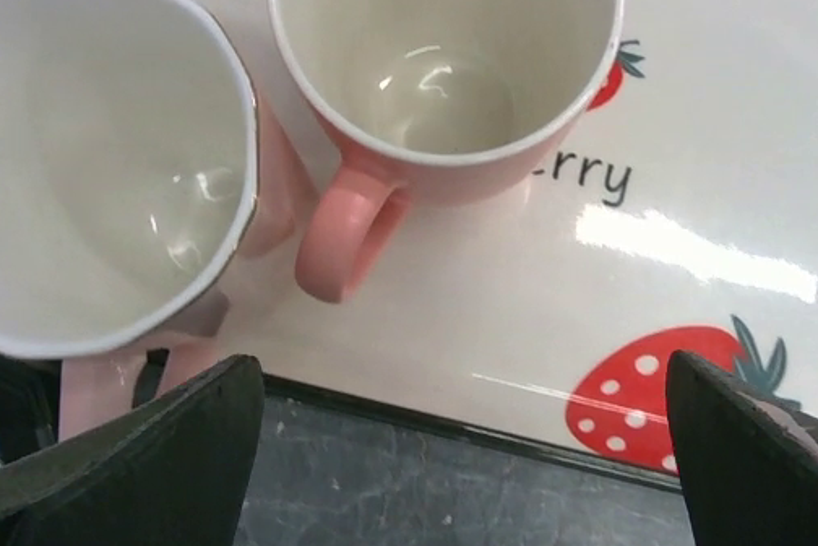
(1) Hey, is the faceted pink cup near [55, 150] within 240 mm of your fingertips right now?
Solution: Yes.
